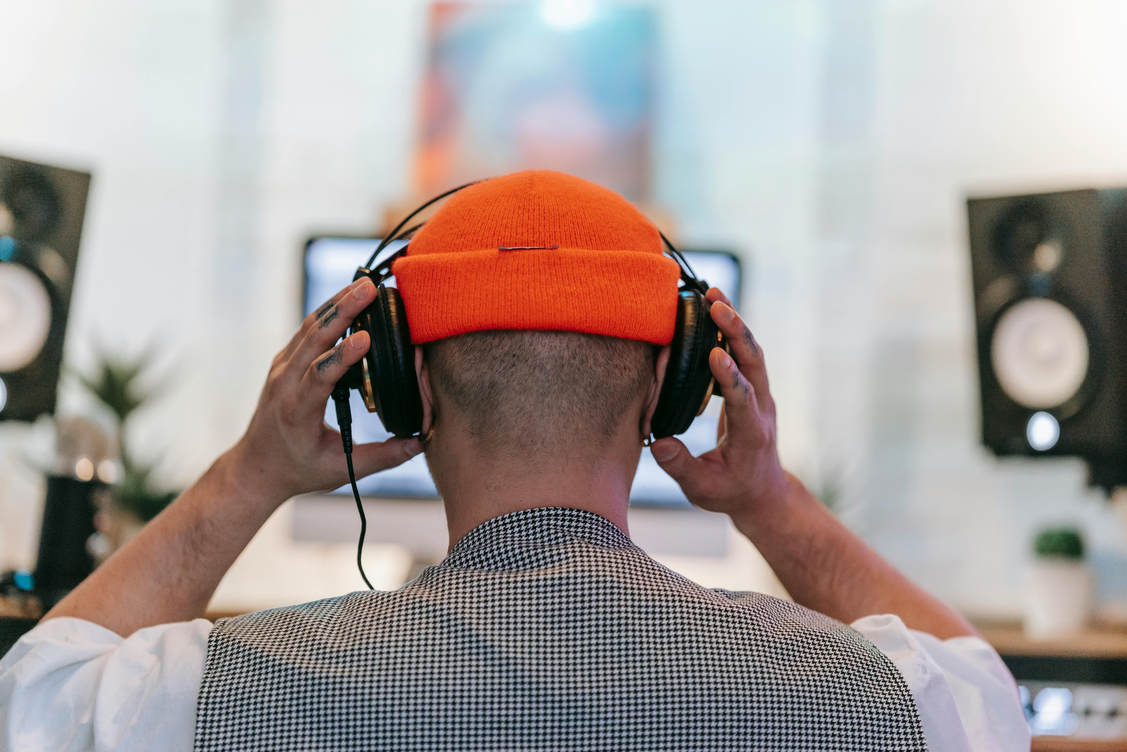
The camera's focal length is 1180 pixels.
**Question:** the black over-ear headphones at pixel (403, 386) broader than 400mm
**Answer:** No

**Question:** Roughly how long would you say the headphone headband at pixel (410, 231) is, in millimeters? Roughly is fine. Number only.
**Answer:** 215

